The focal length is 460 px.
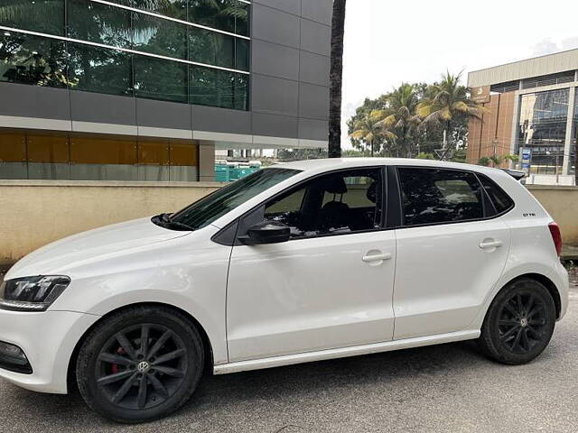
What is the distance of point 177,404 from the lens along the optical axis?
116 inches

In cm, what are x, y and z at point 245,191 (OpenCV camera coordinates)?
(-33, -19, 350)

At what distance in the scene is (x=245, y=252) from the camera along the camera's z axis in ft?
9.83

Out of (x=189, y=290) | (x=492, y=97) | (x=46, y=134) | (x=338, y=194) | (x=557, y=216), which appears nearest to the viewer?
(x=189, y=290)

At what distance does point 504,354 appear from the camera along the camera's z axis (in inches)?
148

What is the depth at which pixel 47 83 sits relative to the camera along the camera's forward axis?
1448 cm

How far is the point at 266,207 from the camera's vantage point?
10.5ft

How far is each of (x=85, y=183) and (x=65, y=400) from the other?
4.42 m

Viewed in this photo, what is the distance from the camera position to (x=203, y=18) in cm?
1739

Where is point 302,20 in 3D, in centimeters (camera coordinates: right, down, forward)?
(61, -858, 2030)

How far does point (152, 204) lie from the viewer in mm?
7301

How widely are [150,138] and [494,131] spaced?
55.2 meters

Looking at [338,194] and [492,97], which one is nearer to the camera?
[338,194]

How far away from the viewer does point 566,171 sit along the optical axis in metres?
52.8

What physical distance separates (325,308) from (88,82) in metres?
14.6

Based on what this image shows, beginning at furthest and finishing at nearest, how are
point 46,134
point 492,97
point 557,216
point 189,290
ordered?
point 492,97 > point 46,134 > point 557,216 > point 189,290

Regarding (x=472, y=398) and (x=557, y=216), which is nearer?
(x=472, y=398)

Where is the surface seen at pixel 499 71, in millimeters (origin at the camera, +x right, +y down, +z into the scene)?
(27746, -19071, 61125)

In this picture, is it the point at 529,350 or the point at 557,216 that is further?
the point at 557,216

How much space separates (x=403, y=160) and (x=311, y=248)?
1.19 m

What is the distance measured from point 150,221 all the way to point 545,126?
207 feet

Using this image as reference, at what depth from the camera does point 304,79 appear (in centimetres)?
2052

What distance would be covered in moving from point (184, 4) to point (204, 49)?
1.66m
